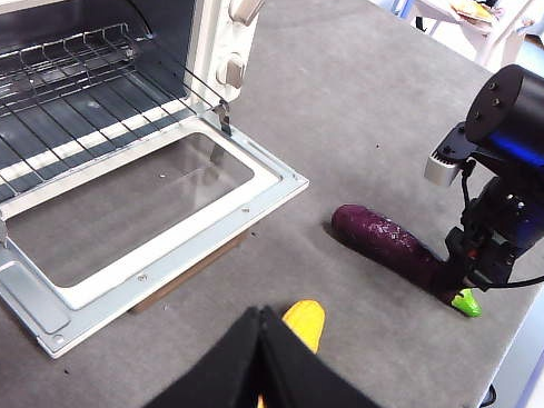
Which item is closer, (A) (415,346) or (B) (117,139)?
(A) (415,346)

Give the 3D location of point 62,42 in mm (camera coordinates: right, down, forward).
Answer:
(-246, -190, 599)

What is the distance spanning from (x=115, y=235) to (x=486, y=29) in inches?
70.60

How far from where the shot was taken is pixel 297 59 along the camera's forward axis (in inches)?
30.48

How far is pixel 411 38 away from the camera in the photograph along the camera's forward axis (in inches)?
36.16

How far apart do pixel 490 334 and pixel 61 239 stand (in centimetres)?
41.6

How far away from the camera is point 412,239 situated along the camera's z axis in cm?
51.0

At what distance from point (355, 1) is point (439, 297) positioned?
2.162 ft

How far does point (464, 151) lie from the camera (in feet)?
1.349

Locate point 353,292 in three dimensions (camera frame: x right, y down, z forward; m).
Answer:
(0.079, 0.087, 0.491)

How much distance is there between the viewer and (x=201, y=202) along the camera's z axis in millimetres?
525

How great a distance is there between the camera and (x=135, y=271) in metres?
0.392

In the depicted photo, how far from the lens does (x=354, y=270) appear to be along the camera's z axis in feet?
1.680

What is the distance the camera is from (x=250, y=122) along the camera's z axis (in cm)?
63.9

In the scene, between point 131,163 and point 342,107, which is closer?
point 131,163

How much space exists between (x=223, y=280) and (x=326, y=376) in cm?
38.0

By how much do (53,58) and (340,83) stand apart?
392mm

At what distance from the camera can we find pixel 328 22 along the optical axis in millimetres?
883

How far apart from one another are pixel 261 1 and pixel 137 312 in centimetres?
32.0

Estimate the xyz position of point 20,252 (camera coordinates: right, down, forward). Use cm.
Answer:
(-19.1, 3.7, 37.9)

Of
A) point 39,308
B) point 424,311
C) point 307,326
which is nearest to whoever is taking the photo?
point 39,308

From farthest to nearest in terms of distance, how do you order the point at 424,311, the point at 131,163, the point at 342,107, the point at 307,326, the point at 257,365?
1. the point at 342,107
2. the point at 131,163
3. the point at 424,311
4. the point at 307,326
5. the point at 257,365

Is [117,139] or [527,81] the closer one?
[527,81]
